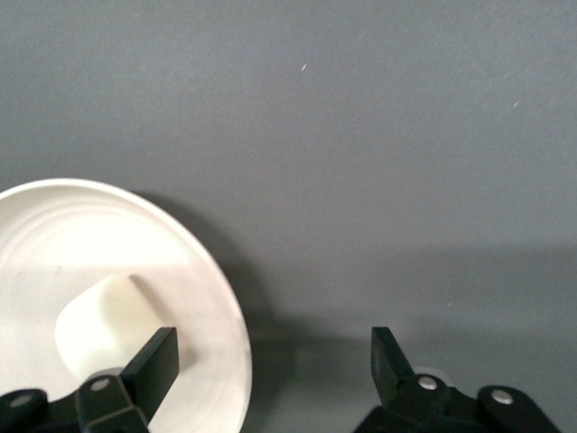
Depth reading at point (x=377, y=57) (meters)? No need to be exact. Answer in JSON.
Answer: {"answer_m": 0.18}
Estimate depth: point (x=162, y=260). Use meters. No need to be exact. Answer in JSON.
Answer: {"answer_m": 0.20}
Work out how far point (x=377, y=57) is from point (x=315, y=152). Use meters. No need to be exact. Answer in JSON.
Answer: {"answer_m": 0.06}
